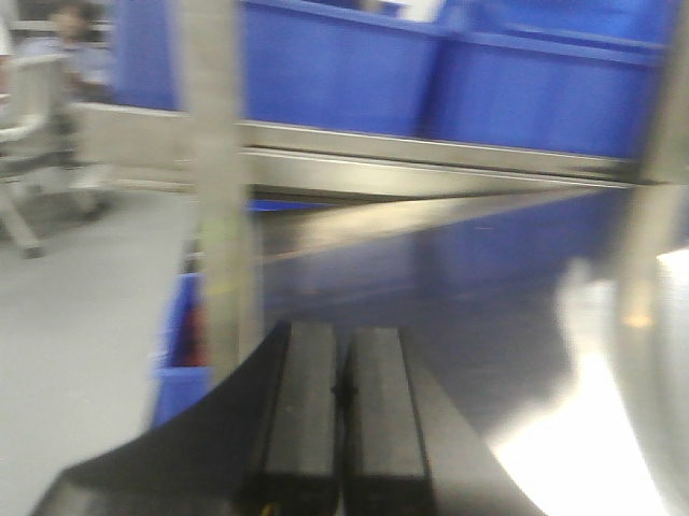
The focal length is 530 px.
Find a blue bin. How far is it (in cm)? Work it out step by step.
Pixel: (565, 91)
Opposite edges: (435, 79), (653, 101)
Apparent size = √((653 − 435)² + (101 − 79)²) = 219 px
Physical size ≈ 30.7 cm
Distance = focal length × physical size ÷ apparent size = 530 × 30.7 ÷ 219 = 74.3 cm
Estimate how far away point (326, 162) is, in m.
0.679
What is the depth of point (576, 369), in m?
0.344
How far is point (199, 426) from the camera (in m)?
0.075
